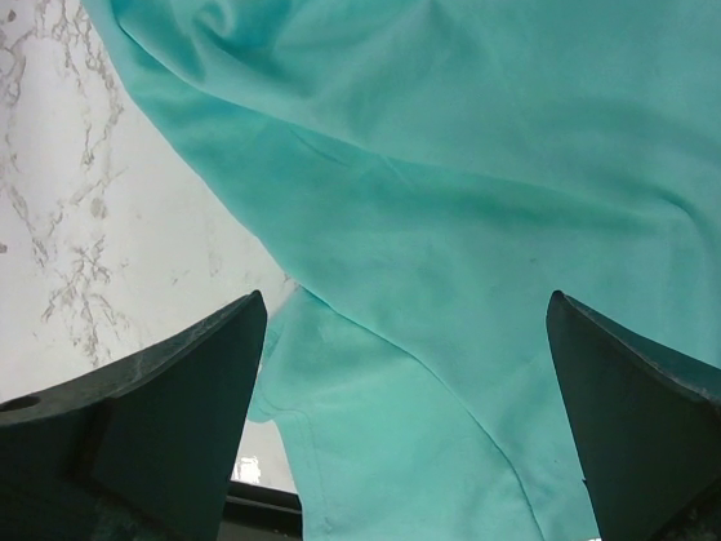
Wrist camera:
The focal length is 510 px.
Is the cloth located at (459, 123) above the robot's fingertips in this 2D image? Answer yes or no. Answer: yes
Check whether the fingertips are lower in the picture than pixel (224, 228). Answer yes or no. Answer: yes
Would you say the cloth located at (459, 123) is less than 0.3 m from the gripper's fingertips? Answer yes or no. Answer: yes
